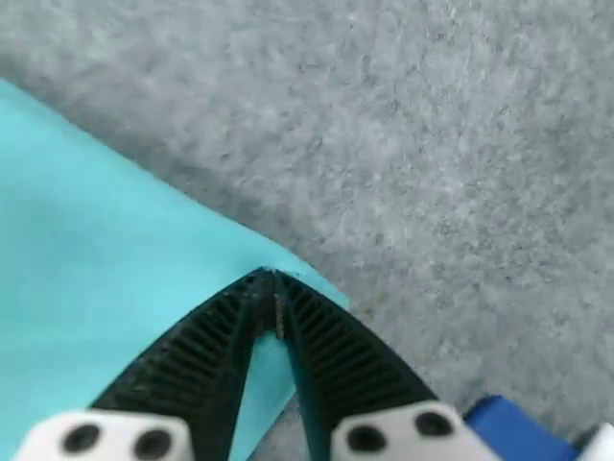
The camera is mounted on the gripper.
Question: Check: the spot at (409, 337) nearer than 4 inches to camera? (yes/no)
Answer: no

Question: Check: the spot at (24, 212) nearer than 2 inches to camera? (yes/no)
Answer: no

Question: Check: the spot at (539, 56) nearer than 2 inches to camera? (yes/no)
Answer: no

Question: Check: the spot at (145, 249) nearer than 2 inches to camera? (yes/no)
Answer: no

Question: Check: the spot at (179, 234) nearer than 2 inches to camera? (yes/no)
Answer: no

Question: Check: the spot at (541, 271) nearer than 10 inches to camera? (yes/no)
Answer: yes

